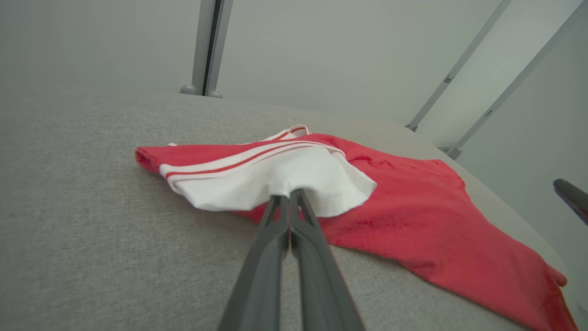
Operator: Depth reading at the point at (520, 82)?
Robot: 89.2 centimetres.
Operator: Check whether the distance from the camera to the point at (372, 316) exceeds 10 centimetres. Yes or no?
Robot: Yes.
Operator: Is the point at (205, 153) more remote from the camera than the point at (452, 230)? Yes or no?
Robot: No.
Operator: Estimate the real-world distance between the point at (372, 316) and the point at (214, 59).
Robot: 61.0 centimetres.
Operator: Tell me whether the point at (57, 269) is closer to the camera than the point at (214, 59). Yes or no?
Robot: Yes.
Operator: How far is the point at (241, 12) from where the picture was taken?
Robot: 50.4 centimetres.
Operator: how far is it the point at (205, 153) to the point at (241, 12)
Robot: 50.1 centimetres.
